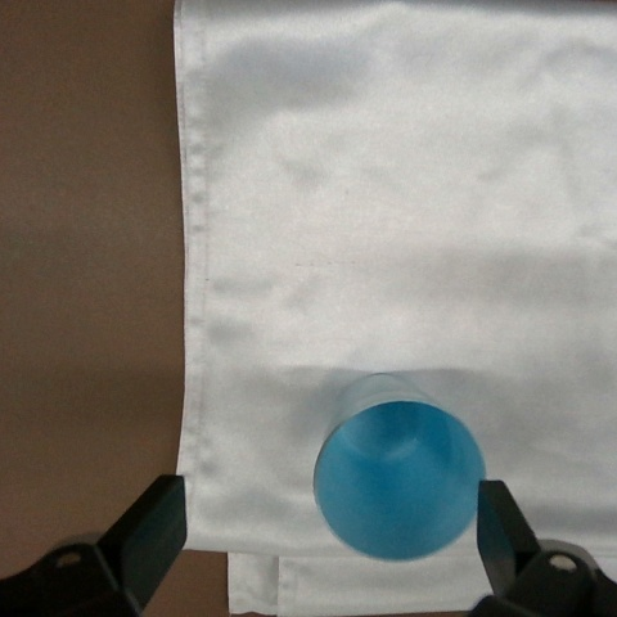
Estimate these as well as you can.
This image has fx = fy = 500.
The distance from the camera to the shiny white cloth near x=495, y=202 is 28.8 cm.
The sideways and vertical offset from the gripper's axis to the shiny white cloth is 8.6 cm right and 11.5 cm up.
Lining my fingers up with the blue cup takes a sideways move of 3.2 cm right.
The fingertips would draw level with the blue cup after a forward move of 12.4 cm.
